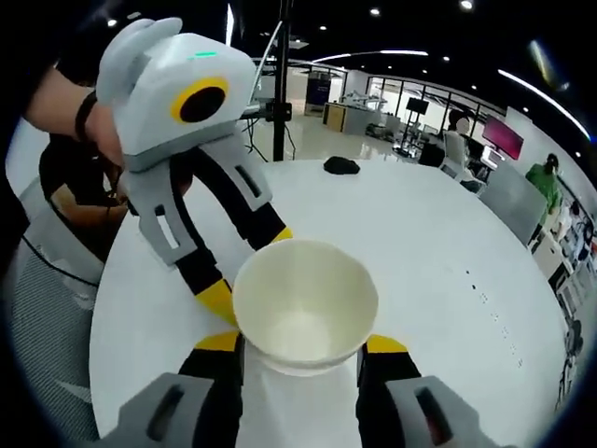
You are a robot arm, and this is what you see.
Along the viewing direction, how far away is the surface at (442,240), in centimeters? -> 32.8
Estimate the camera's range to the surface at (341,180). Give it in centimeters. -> 46.1
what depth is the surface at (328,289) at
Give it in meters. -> 0.118
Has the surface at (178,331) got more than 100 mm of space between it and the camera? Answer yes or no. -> yes
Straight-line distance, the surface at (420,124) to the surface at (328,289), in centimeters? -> 567.3
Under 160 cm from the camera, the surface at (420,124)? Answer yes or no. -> no
